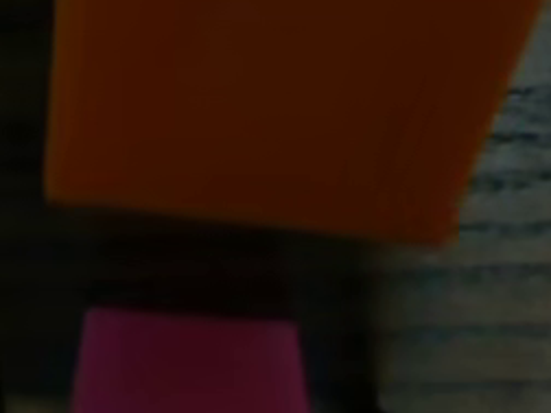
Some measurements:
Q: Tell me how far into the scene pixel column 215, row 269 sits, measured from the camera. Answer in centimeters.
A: 8.1 cm from the camera.
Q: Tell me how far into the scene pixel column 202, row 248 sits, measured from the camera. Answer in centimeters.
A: 8.0 cm from the camera.
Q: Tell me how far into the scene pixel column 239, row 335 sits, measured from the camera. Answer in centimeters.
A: 8.4 cm from the camera.
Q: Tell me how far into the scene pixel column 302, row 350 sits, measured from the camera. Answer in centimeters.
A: 9.1 cm from the camera.
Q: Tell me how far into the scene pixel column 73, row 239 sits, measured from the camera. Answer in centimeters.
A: 7.7 cm from the camera.
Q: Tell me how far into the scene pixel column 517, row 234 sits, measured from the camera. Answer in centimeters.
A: 8.3 cm from the camera.
